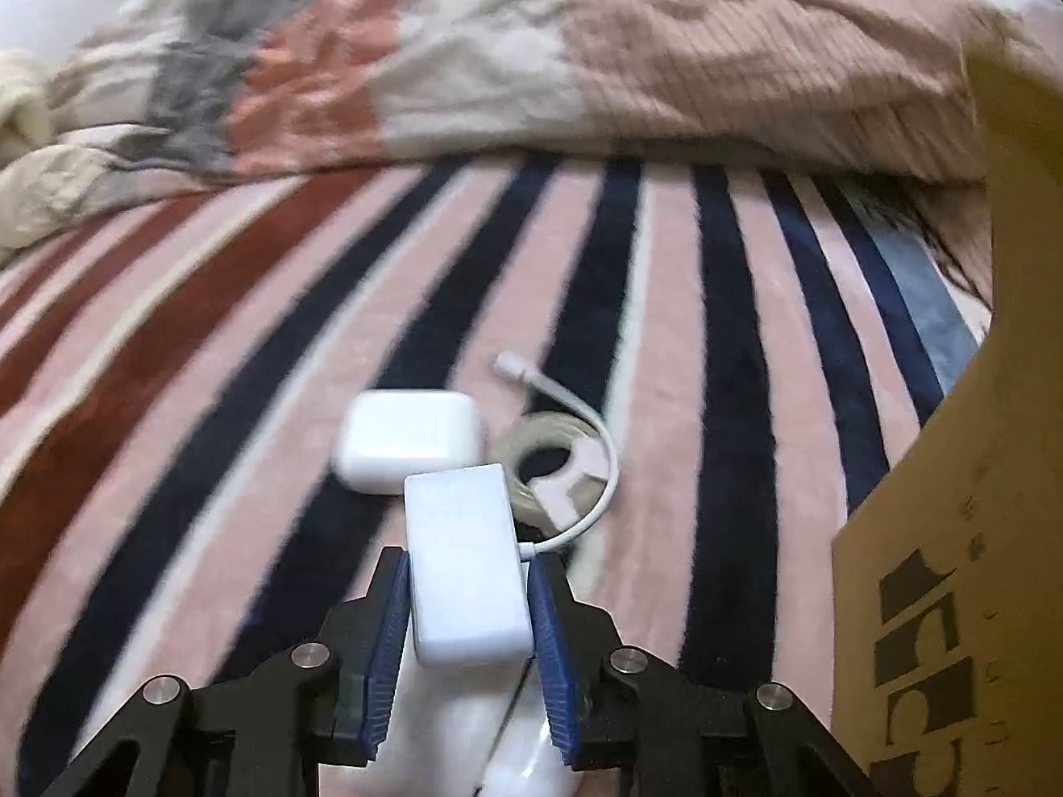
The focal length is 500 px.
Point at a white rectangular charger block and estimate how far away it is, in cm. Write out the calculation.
Pixel: (467, 575)
Endpoints: (411, 575), (522, 560)
Size in pixels = √((522 − 411)² + (575 − 560)²) = 112 px
Physical size ≈ 2.5 cm
Distance from the camera = focal length × physical size / size in pixels = 500 × 2.5 / 112 = 11.2 cm
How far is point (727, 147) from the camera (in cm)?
33.2
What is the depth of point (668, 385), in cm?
19.4
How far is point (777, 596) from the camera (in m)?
0.135
